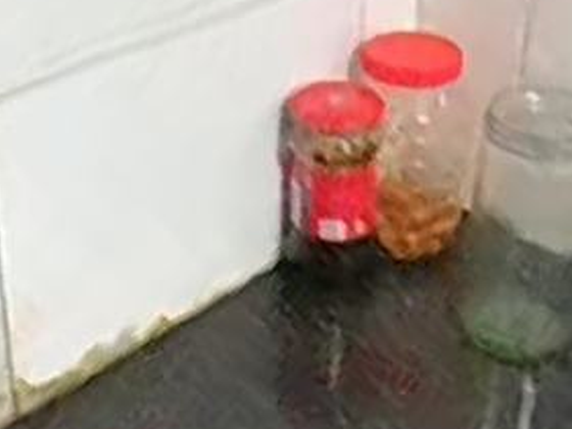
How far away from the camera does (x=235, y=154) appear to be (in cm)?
97.6

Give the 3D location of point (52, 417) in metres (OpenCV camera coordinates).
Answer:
(-0.153, 0.134, 0.873)

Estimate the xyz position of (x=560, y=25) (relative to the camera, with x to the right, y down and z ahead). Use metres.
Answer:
(0.210, -0.145, 1.004)

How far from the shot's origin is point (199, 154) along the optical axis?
3.132 feet

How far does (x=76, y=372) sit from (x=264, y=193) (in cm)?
20.9

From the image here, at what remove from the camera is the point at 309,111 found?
885 millimetres

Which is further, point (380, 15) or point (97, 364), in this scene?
point (380, 15)

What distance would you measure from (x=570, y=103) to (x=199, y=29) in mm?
277

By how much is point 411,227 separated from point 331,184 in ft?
0.302

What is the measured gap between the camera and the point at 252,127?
983 mm

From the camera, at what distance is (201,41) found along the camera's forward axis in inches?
37.74

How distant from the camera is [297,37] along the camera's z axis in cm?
97.3

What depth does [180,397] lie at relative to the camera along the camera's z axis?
914mm

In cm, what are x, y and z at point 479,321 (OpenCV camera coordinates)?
(13.2, 7.3, 89.1)

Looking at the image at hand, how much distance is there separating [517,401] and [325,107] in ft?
0.783

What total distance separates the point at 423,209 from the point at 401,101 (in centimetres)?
8.5

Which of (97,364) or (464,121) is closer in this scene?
(97,364)

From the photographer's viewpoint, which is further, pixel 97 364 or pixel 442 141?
pixel 442 141

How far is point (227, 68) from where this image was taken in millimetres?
972

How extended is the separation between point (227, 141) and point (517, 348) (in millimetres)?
264

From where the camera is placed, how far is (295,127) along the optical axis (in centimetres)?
89.5
